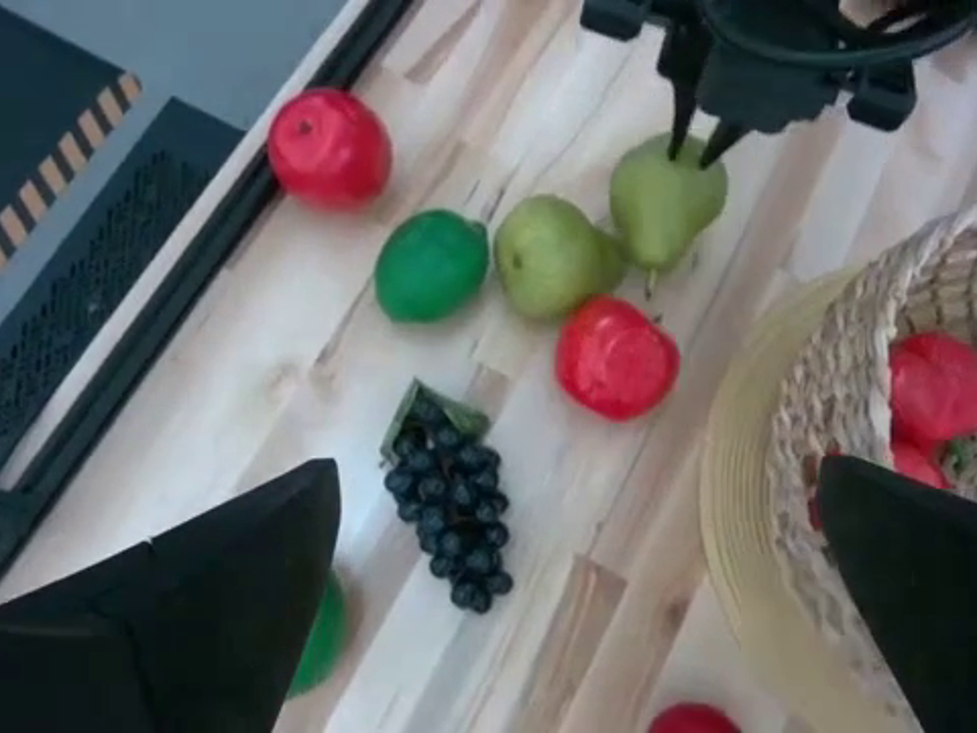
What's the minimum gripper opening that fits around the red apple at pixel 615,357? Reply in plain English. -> The real-world width of the red apple at pixel 615,357 is close to 7.9 centimeters.
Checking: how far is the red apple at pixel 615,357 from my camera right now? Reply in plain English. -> The depth of the red apple at pixel 615,357 is 40.7 centimeters.
